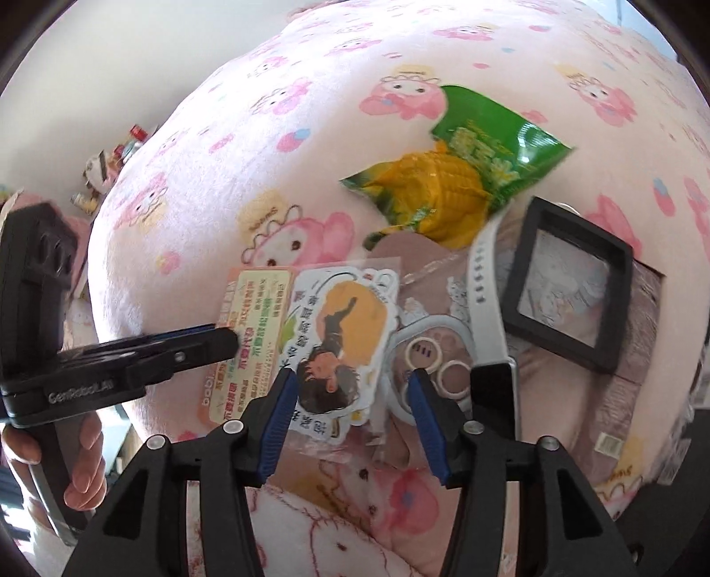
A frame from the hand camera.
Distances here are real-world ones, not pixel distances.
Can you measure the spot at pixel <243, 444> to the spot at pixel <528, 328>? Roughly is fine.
The distance is about 11 cm.

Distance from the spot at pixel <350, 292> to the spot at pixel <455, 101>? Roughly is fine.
Looks like 15 cm.

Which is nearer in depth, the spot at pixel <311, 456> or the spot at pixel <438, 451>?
Looks like the spot at pixel <438, 451>.

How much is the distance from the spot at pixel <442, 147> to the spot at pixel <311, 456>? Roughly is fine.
Approximately 20 cm.

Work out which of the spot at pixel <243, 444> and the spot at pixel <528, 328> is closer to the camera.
The spot at pixel <243, 444> is closer to the camera.

